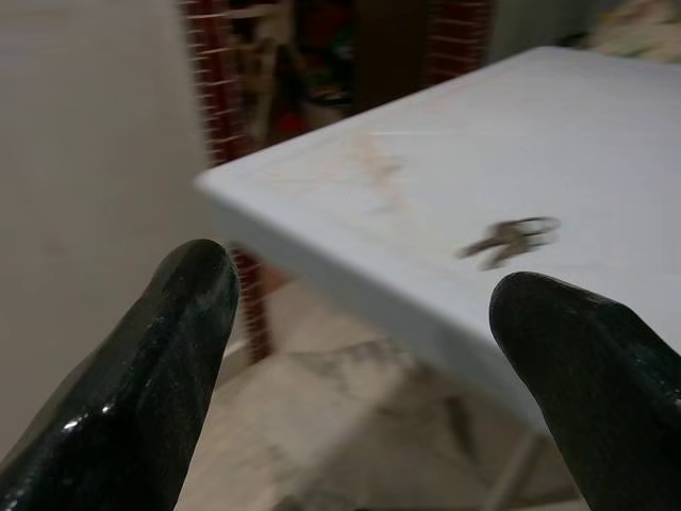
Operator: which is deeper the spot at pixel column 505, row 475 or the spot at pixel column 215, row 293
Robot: spot at pixel column 505, row 475
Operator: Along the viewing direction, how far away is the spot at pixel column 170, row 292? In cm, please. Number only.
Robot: 7.5
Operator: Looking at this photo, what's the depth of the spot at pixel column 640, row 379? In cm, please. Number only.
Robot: 6.1
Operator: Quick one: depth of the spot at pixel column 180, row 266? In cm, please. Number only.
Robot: 8.6
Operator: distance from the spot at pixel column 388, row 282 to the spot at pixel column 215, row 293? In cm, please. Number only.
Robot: 16.7
